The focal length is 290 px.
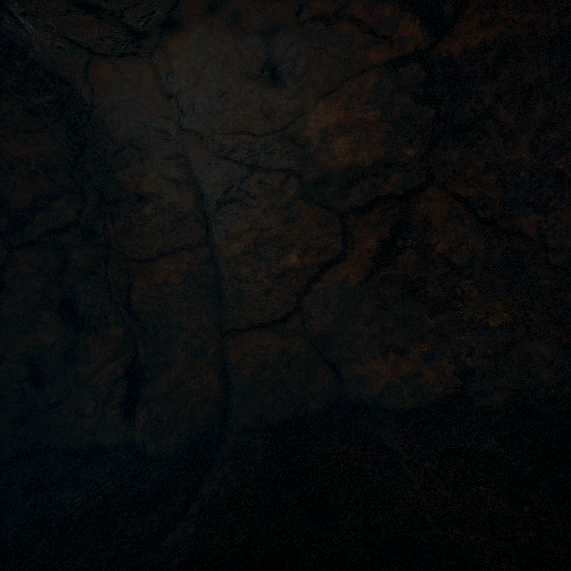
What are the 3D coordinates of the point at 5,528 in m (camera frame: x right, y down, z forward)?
(-2.60, 2.26, 2.66)

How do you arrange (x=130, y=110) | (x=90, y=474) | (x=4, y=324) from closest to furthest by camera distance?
1. (x=90, y=474)
2. (x=130, y=110)
3. (x=4, y=324)

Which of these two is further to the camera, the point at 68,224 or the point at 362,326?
the point at 68,224

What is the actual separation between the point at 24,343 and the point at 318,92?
5.29m

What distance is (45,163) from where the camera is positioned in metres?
3.95

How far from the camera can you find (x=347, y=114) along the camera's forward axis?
357cm

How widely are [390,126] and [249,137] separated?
179 cm

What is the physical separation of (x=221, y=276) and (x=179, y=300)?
66 centimetres

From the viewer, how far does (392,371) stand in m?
3.34

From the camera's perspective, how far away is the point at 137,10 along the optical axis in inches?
109

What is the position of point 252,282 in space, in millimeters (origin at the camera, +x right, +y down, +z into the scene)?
(-440, -41, 3758)

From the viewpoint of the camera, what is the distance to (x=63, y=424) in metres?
3.96

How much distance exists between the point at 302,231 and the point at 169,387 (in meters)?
2.57

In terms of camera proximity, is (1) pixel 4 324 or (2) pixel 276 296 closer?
(2) pixel 276 296

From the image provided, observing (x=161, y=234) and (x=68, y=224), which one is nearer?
(x=161, y=234)

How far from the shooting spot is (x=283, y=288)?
367 cm

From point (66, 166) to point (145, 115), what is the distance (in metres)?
1.41

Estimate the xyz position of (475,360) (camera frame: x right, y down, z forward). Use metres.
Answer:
(2.05, 0.82, 3.09)

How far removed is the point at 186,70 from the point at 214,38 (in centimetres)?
47

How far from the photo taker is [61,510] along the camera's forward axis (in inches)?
106

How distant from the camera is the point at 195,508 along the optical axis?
222cm

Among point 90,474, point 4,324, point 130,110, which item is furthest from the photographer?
point 4,324

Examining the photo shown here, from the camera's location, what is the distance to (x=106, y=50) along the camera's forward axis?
3.18m
